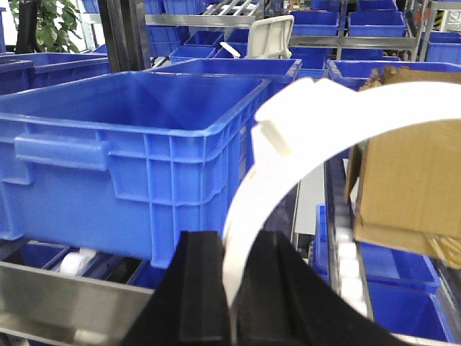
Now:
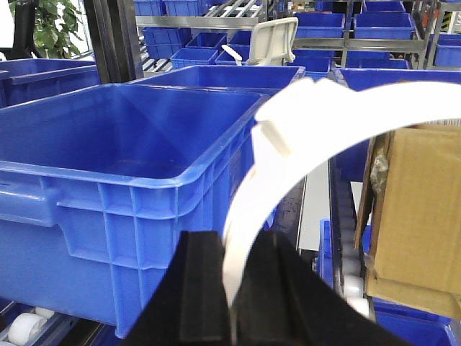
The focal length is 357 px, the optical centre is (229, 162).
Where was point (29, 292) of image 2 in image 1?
[77, 232]
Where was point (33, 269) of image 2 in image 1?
[83, 211]
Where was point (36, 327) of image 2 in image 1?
[82, 263]
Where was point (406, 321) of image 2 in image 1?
[395, 290]
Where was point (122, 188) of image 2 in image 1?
[162, 138]
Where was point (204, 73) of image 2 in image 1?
[207, 65]
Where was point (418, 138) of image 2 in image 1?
hidden
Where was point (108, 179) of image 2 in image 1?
[151, 130]
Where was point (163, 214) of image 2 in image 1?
[193, 159]
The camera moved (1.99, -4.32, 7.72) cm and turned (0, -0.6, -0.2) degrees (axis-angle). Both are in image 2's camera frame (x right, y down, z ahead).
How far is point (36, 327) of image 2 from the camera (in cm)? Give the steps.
In image 1: (82, 263)
Lens distortion: small
Corrected for the turn = (82, 263) rotated by (0, 0.6, 0.2) degrees = (86, 262)
Parallax in y = 262 − 327 = -65 px
Pixels from centre = 262 − 162 = 100 px
Depth = (focal length × move down − pixels from centre × move ahead) / parallax = (357 × (-4.32) − 100 × 7.72) / (-65) = (-1542.24 − 772) / (-65) = -2314.24 / (-65) = 35.6 cm
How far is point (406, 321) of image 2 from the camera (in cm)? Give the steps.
In image 1: (395, 290)
Lens distortion: small
Corrected for the turn = (395, 290) rotated by (0, 0.6, 0.2) degrees = (399, 291)
Parallax in y = 291 − 321 = -30 px
Pixels from centre = 291 − 162 = 129 px
Depth = (focal length × move down − pixels from centre × move ahead) / parallax = (357 × (-4.32) − 129 × 7.72) / (-30) = (-1542.24 − 995.88) / (-30) = -2538.12 / (-30) = 84.6 cm
